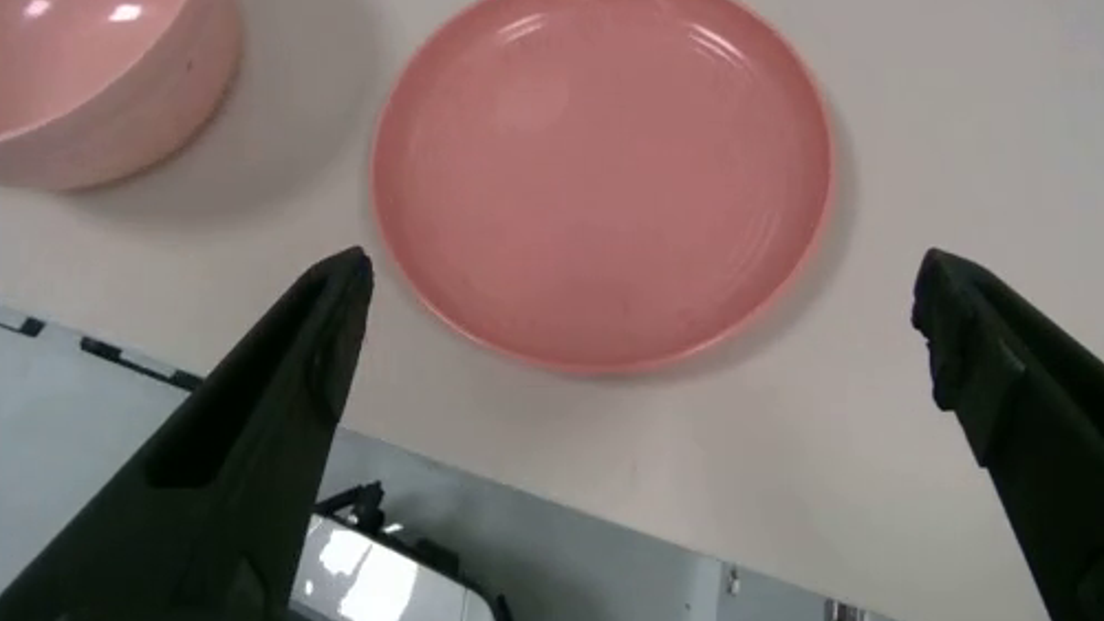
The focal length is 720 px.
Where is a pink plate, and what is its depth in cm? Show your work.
Position in the image: (602, 161)
Opposite edges: (406, 70), (798, 266)
Size in the image = sqrt((798 - 406)**2 + (266 - 70)**2) = 438 px
Physical size ~ 17.0 cm
Depth = focal length * physical size / size in the image = 720 * 17.0 / 438 = 27.9 cm
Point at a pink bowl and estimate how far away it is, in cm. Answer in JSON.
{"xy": [40, 25], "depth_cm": 31.3}
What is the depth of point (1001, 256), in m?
0.26
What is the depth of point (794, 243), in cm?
25.6
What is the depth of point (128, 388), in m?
1.11
